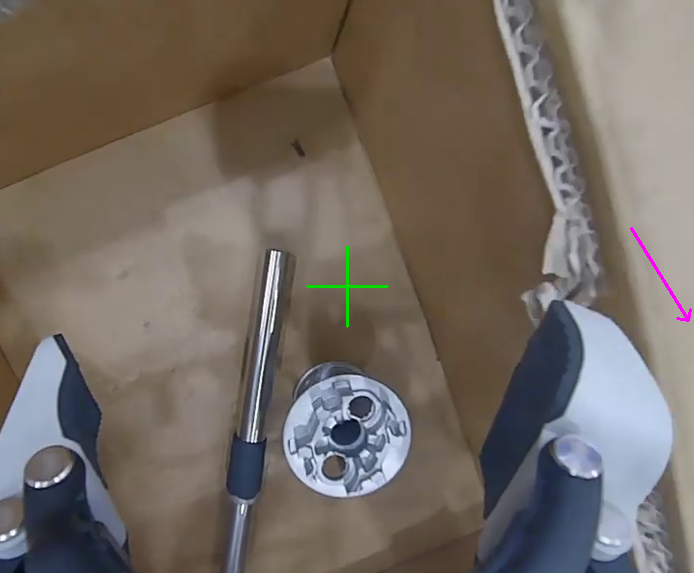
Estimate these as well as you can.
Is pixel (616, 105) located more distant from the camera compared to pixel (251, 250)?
No

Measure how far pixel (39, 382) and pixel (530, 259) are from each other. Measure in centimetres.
It comes to 12 centimetres.

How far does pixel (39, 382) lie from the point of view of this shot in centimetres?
It's about 9 centimetres away.

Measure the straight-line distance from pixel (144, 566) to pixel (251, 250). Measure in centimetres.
19 centimetres or so.

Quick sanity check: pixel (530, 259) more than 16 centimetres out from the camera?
No

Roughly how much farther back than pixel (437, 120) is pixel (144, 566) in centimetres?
Pixel (144, 566) is farther by 11 centimetres.

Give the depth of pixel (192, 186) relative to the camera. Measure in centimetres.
It's about 24 centimetres away.

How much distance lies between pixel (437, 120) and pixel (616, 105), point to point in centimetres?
Close to 6 centimetres.

